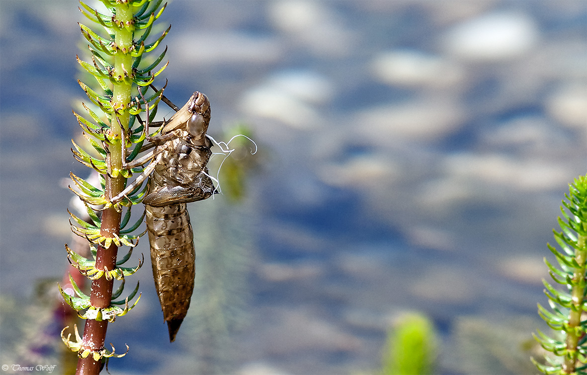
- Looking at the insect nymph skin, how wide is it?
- 11 mm
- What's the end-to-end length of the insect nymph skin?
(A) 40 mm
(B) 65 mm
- A
